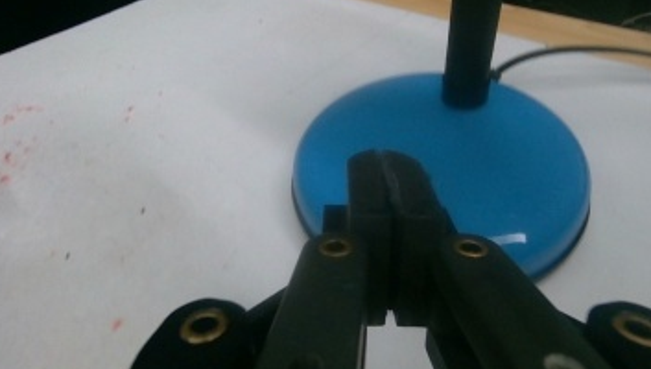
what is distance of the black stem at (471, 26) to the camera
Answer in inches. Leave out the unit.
7.0
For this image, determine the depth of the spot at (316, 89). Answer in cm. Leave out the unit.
28.2
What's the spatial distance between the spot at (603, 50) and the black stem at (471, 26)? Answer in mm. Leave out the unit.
134
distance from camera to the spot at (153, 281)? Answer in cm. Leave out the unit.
18.5
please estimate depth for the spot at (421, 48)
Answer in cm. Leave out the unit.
30.6
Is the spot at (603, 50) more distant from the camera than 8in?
yes
